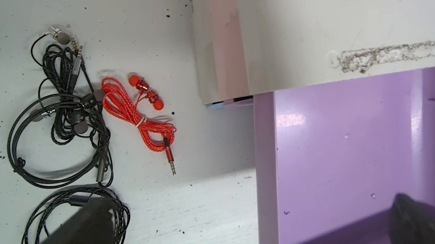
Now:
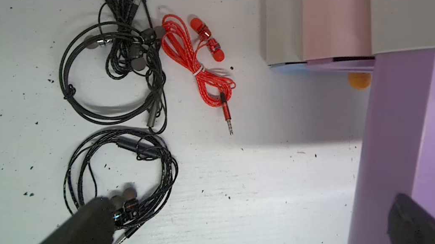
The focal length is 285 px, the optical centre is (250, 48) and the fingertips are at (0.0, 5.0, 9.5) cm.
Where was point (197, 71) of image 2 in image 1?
[138, 122]
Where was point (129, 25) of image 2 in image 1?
[70, 94]
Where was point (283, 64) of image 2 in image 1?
[212, 104]
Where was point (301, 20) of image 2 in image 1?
[217, 65]
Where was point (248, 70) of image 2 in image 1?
[188, 112]
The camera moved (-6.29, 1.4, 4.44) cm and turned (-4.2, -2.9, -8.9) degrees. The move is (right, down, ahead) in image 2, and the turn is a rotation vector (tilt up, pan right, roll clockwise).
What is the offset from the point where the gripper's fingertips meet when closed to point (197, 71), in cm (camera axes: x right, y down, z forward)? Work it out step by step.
Match in image 1: (138, 122)
Lens distortion: small
Corrected for the turn = (138, 122) rotated by (4.2, 2.9, 8.9) degrees = (148, 83)
Shift in x = 148 - 197 = -49 px
Pixels from centre = 148 - 250 = -102 px
Depth = (focal length × move right - pixels from centre × move ahead) / shift = (285 × (-6.29) - (-102) × 4.44) / (-49) = (-1792.65 - (-452.88)) / (-49) = -1339.77 / (-49) = 27.3 cm
Right of the camera ≈ -5.2 cm
Down from the camera ≈ 2.0 cm
From the fingertips = (right, down, depth) - fingertips = (-5.2, 2.0, 27.3) - (0.0, 5.0, 9.5) = (-5.2, -3.0, 17.8) cm
If I closed now, would that point be between the fingertips? no
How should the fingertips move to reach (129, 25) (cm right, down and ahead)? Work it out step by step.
Match in image 1: (70, 94)
Lens distortion: small
Corrected for the turn = (70, 94) rotated by (4.2, 2.9, 8.9) degrees = (87, 46)
Shift in x = 87 - 129 = -42 px
Pixels from centre = 87 - 250 = -163 px
Depth = (focal length × move right - pixels from centre × move ahead) / shift = (285 × (-6.29) - (-163) × 4.44) / (-42) = (-1792.65 - (-723.72)) / (-42) = -1068.93 / (-42) = 25.5 cm
Right of the camera ≈ -10.8 cm
Down from the camera ≈ -1.9 cm
From the fingertips = (right, down, depth) - fingertips = (-10.8, -1.9, 25.5) - (0.0, 5.0, 9.5) = (-10.8, -6.9, 16.0) cm
If I closed now, would that point be between the fingertips? no
